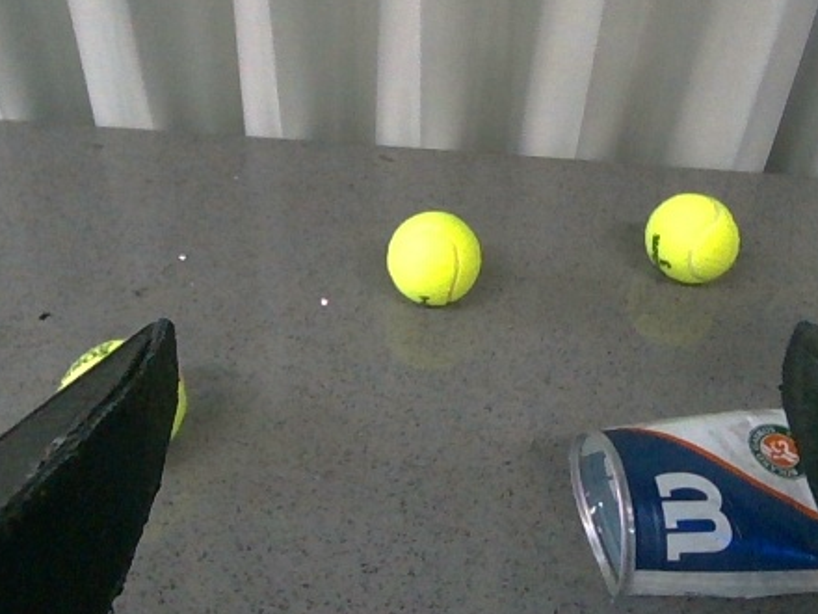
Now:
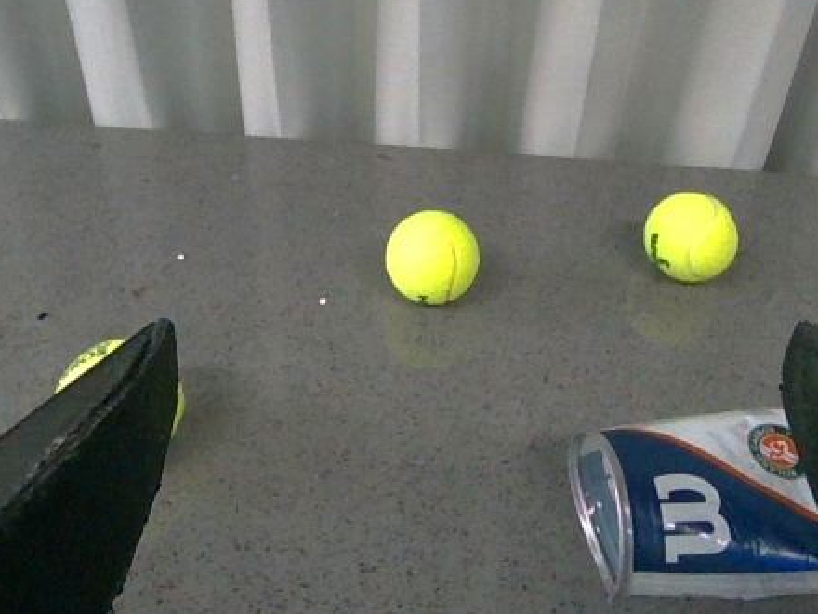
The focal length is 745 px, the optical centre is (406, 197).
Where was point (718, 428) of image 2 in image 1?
[719, 428]
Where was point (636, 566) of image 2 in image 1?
[638, 564]
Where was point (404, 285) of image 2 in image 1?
[405, 286]
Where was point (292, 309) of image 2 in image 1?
[294, 310]
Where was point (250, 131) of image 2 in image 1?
[251, 132]
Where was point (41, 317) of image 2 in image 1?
[43, 317]
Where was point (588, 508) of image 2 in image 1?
[589, 508]
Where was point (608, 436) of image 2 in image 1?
[610, 435]
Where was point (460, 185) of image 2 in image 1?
[461, 186]
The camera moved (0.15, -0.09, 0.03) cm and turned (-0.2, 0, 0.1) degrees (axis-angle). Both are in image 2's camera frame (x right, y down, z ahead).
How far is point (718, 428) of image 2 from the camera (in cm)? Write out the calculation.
Same point in image 1: (719, 428)
Lens distortion: small
With the camera's turn undone = (719, 428) rotated by (0.2, 0, -0.1) degrees = (719, 425)
Disparity in y = 425 - 428 = -3 px, too small to triangulate
Depth ≈ 38.0 cm
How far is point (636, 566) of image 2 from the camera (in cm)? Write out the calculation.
Same point in image 1: (638, 564)
Lens distortion: small
With the camera's turn undone = (638, 564) rotated by (0.2, 0, -0.1) degrees = (638, 560)
Disparity in y = 560 - 566 = -6 px, too small to triangulate
Depth ≈ 33.2 cm
